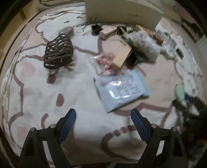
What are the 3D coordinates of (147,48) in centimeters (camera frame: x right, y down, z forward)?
(8.9, -7.6, 12.3)

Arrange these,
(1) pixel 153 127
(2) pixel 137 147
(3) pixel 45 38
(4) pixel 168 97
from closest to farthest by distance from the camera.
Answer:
(1) pixel 153 127, (2) pixel 137 147, (4) pixel 168 97, (3) pixel 45 38

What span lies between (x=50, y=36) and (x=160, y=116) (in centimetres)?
31.1

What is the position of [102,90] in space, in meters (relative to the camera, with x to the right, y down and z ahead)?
(0.002, 0.004, 0.120)

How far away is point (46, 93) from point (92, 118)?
0.085 metres

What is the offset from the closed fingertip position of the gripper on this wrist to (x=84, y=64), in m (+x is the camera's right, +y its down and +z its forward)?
(-0.030, -0.076, 0.003)

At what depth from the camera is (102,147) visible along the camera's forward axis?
0.093 meters

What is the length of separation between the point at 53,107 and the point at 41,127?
4.5cm

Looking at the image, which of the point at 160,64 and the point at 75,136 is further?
the point at 160,64

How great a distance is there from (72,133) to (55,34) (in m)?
0.230

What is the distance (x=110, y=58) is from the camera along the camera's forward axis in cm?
13.7

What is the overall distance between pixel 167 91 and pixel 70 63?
19.6 centimetres

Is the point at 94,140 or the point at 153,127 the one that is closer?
the point at 153,127

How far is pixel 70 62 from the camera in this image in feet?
0.436

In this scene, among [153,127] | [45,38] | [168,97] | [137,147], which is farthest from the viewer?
[45,38]

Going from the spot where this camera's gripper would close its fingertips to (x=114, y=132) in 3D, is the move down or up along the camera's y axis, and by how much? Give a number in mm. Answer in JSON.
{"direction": "down", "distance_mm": 30}

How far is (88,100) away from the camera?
117mm

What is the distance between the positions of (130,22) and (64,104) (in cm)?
29.4

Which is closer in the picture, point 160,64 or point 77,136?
point 77,136

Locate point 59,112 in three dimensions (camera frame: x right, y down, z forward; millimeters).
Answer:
(-64, 38, 104)

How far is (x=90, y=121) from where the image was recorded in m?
0.107

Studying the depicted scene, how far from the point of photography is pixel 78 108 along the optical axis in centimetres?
11.2

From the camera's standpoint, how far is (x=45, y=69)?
12.1 cm

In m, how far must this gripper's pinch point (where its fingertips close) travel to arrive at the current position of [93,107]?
0.022

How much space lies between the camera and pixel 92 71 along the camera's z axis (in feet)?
0.428

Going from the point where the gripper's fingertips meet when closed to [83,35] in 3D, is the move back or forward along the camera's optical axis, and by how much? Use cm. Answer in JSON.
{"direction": "forward", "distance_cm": 2.8}

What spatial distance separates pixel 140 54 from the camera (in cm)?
14.3
